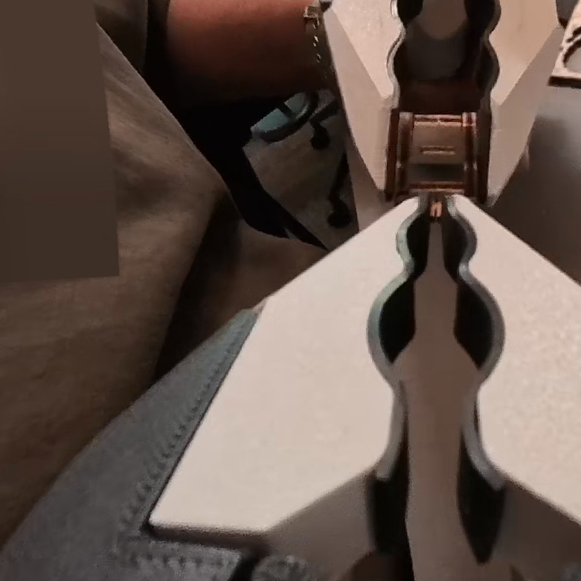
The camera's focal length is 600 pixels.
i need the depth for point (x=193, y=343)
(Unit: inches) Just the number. 10.2
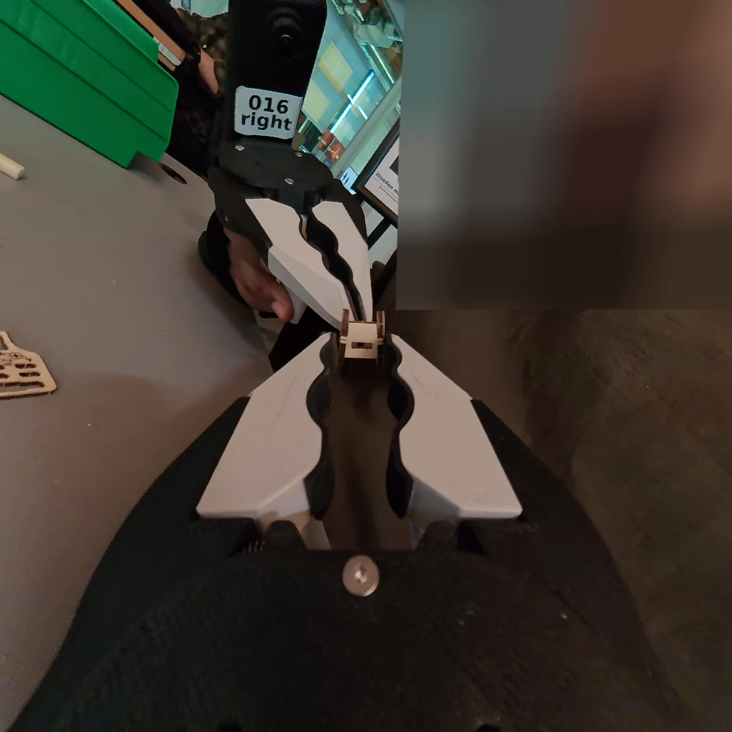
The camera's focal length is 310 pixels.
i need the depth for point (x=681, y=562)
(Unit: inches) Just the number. 5.2
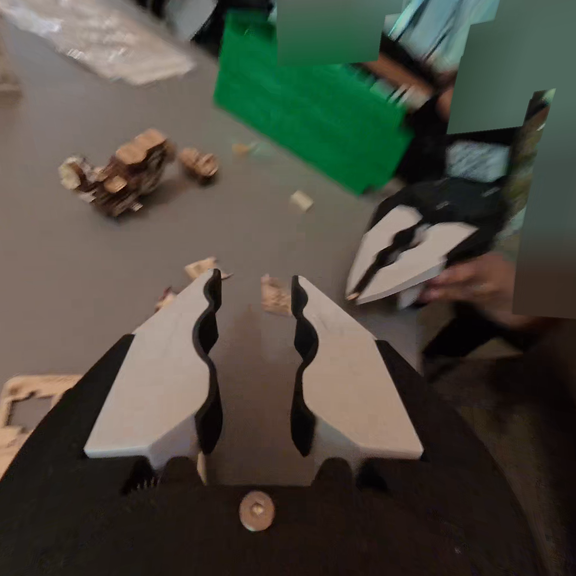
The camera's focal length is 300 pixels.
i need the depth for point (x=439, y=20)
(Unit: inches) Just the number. 174.4
